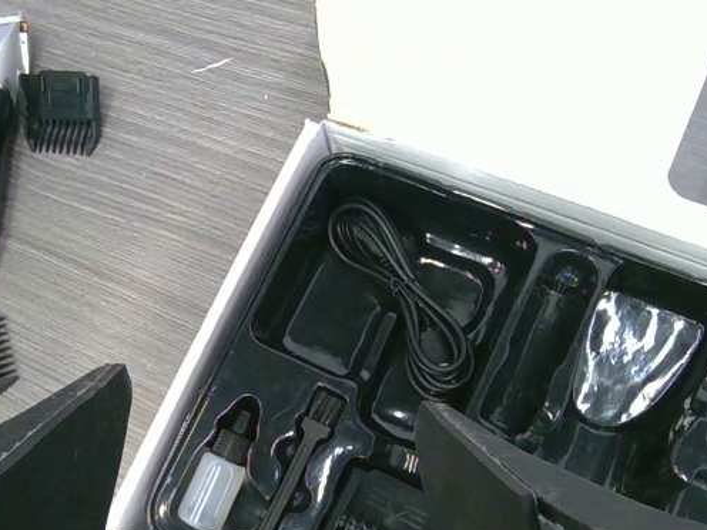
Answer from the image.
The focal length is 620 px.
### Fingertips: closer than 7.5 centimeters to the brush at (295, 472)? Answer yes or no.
No.

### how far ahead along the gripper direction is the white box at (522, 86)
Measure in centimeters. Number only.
18.3

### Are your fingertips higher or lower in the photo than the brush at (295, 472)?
Higher.

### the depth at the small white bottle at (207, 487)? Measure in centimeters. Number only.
26.7

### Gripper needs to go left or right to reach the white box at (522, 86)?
right

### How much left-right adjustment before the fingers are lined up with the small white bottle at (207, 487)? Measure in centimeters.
2.6 to the left

